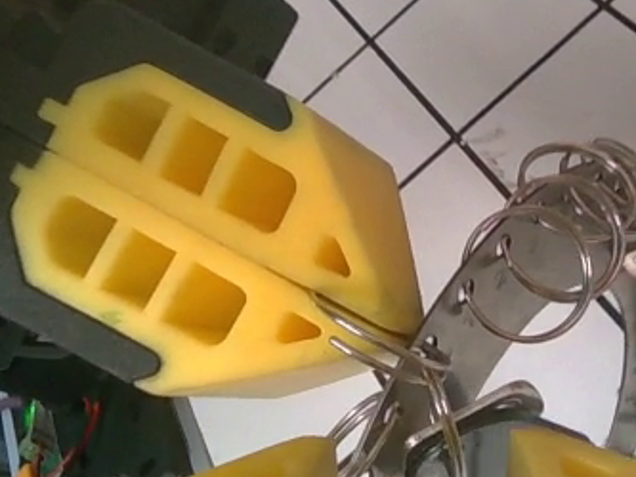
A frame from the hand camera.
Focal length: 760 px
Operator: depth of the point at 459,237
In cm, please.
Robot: The depth is 35.8 centimetres.
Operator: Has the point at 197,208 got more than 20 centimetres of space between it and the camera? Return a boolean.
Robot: false
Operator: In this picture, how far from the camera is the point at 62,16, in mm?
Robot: I'd say 130 millimetres.
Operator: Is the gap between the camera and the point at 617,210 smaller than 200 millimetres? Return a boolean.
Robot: true
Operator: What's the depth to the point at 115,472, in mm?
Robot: I'd estimate 413 millimetres.
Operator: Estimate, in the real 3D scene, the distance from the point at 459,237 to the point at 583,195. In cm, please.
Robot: I'd say 22.7 centimetres.
